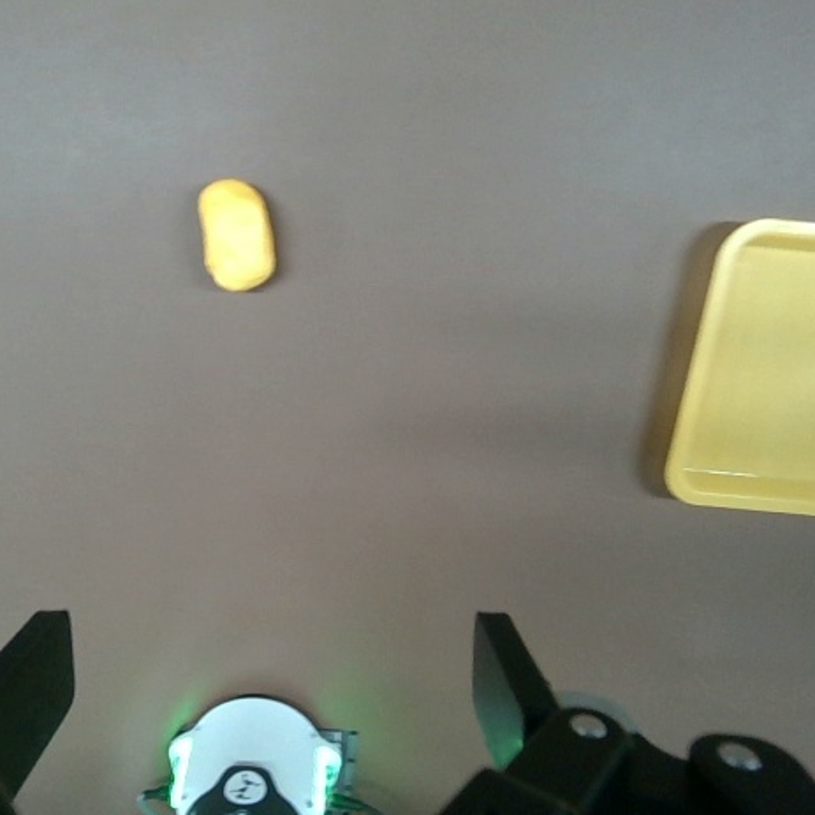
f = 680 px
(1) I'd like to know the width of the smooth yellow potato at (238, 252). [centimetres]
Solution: roughly 5.7 centimetres
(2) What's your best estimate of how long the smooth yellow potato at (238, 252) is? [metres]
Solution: roughly 0.091 metres
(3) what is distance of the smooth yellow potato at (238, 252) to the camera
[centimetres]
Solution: roughly 56.4 centimetres
